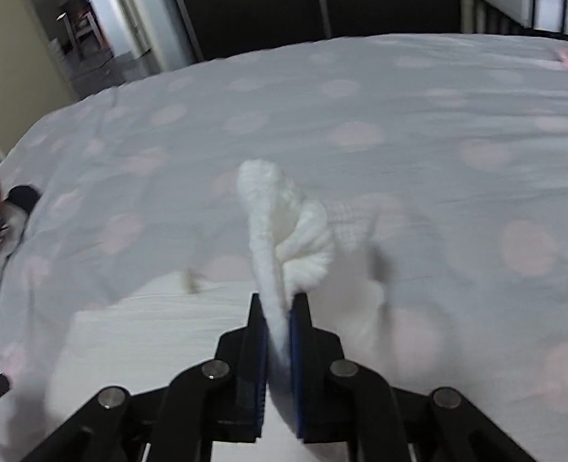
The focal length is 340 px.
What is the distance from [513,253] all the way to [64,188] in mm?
688

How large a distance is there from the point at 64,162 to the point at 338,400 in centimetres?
72.3

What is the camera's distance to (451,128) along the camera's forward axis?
0.428 m

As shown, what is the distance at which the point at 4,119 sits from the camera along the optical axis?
114.8 cm

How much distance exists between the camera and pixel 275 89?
58.3cm

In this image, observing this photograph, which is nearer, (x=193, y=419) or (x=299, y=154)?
(x=193, y=419)

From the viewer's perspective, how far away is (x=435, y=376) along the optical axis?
244mm

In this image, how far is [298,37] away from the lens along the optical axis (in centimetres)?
143.8

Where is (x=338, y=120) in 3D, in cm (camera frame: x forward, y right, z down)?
(48.4, 8.2, -16.4)

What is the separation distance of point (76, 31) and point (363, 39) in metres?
3.464

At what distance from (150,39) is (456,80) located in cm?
150.1

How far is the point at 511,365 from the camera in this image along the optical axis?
0.229 m

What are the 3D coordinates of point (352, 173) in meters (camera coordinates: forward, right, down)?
(0.409, 0.085, -0.071)

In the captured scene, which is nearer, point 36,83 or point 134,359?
point 134,359

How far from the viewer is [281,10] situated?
1.341m

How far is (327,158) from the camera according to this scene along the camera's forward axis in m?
0.433

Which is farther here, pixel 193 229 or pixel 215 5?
pixel 215 5
